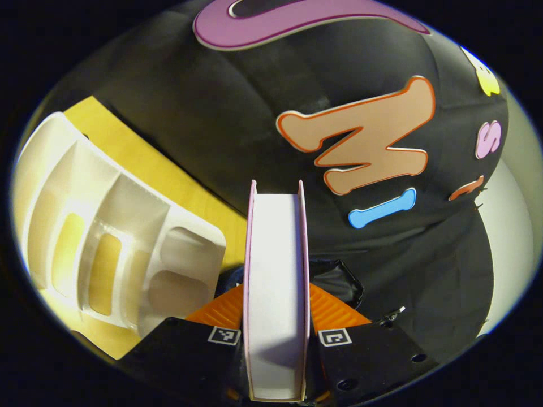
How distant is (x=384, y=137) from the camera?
0.267 metres

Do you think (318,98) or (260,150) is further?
(260,150)

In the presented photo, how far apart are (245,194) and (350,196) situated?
29.3cm

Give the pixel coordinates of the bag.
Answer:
(340, 280)

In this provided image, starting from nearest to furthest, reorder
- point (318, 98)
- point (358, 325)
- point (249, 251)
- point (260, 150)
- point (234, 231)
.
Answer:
1. point (358, 325)
2. point (249, 251)
3. point (318, 98)
4. point (260, 150)
5. point (234, 231)

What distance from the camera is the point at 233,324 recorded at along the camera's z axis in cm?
7.6

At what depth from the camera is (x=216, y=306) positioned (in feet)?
0.307

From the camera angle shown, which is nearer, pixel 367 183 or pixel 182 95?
pixel 182 95

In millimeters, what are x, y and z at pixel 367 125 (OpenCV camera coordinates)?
(161, -151, 250)

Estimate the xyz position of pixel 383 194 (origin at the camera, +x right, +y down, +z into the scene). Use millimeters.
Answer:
(330, -31, 461)

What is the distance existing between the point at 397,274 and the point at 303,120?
100.9 centimetres

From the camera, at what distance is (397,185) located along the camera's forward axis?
41.2 cm

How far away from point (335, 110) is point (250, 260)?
263 mm

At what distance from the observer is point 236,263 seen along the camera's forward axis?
53.5cm

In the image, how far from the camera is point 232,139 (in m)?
0.321

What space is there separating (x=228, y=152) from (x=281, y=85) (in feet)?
0.619

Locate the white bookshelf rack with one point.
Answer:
(104, 238)

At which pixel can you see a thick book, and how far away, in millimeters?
[275, 249], 113 millimeters

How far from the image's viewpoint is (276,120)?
0.894 ft

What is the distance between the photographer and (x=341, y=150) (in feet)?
1.023
